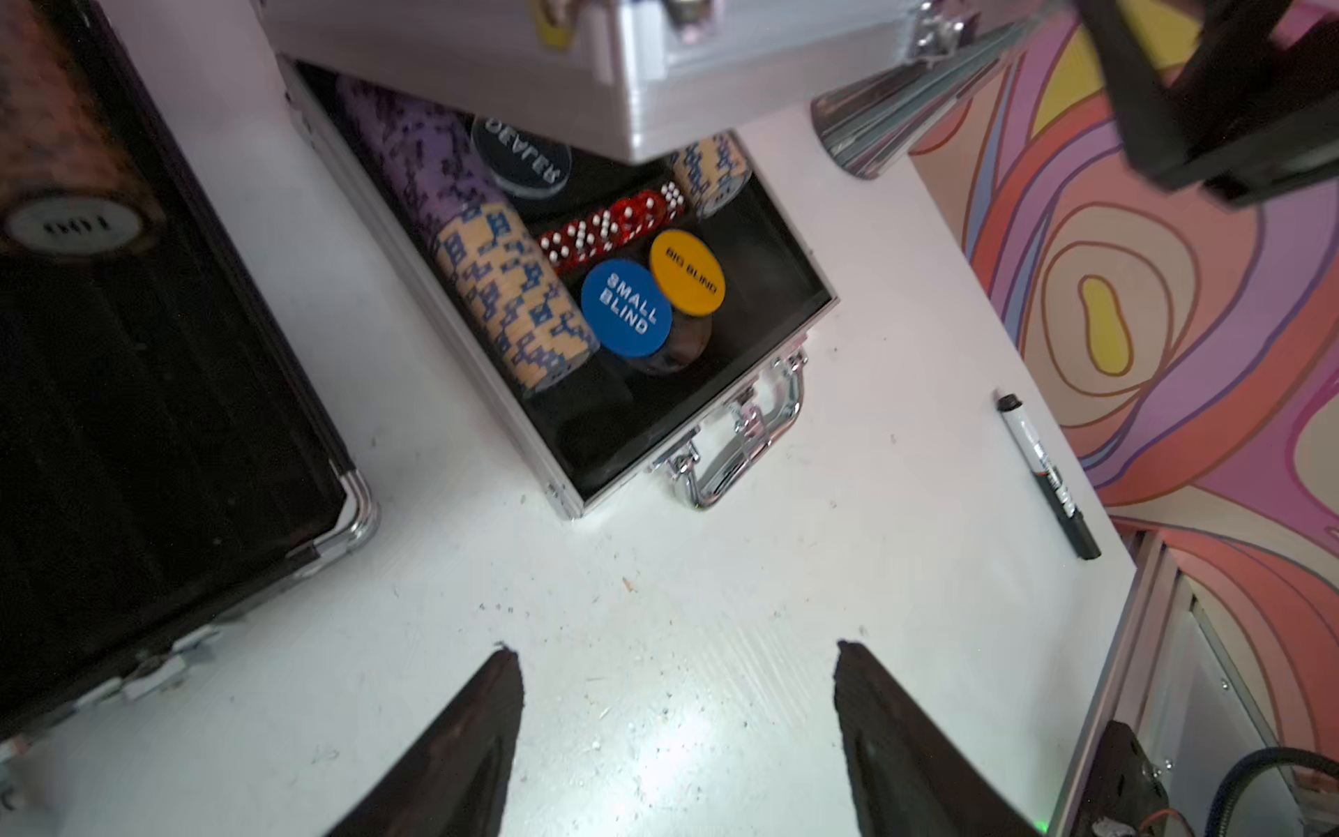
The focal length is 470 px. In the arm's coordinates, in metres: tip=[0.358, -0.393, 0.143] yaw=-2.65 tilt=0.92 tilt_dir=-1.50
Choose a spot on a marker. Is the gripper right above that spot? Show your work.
Marker: pixel (1006, 402)
Going straight down, the gripper lands at: (535, 632)
Gap right in the image ≈ 0.367 m
Gap up in the image ≈ 0.152 m
Image right, in the arm's axes = (cos(yaw), sin(yaw)) = (cos(-2.65), sin(-2.65)) = (-0.882, -0.472)
Image up, in the arm's axes = (-sin(yaw), cos(yaw)) = (0.472, -0.882)
Move = gap right × image right + gap up × image up = 0.367 × (-0.882, -0.472) + 0.152 × (0.472, -0.882) = (-0.252, -0.307) m
Goal = tip + move = (0.358, -0.393) + (-0.252, -0.307) = (0.106, -0.700) m
Distance to move = √((-0.252)² + (-0.307)²) = 0.397 m
Lined up (within 0.02 m)? 0.397 ≥ 0.02, so no
